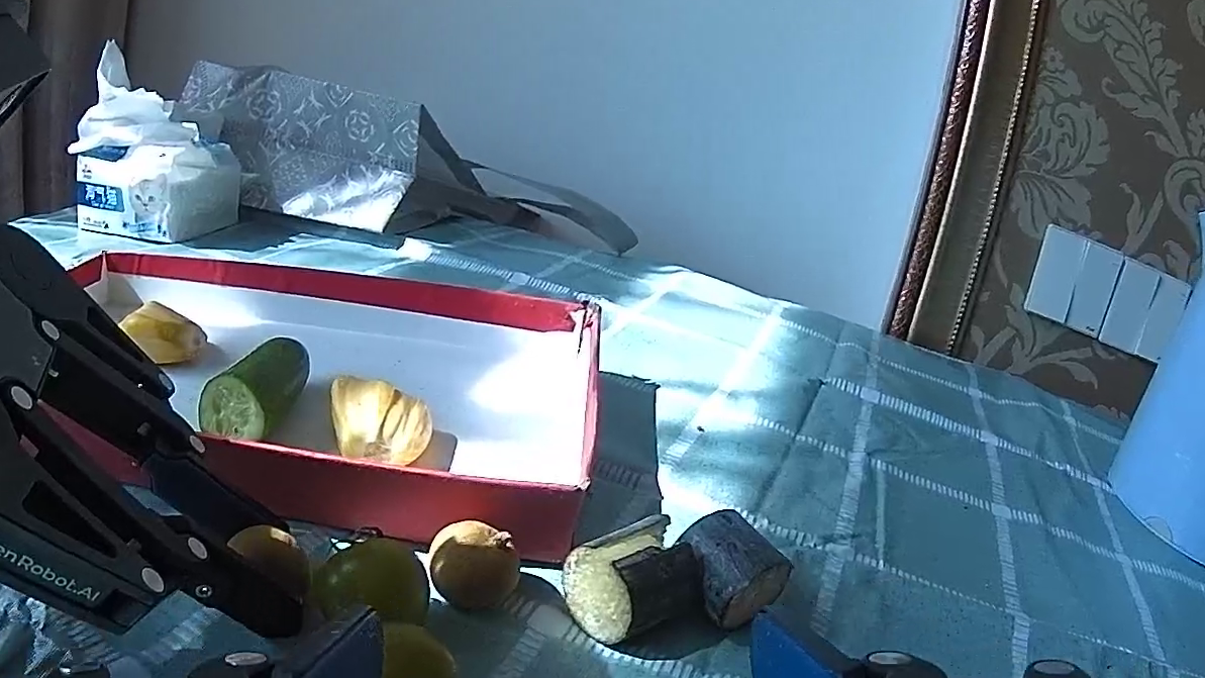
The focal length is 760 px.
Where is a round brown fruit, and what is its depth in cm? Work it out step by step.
Pixel: (475, 560)
Endpoints: (474, 520), (474, 609)
Size in pixels = 609 - 520 = 89 px
Real size: about 2.9 cm
Depth = focal length * real size / size in pixels = 760 * 2.9 / 89 = 24.8 cm
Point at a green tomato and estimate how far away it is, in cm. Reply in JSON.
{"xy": [380, 574], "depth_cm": 21.7}
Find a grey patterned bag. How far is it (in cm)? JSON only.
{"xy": [334, 154], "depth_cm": 60.8}
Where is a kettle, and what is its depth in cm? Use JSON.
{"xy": [1199, 432], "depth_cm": 35.9}
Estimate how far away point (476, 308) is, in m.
0.429
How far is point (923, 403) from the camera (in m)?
0.492
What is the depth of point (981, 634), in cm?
27.4
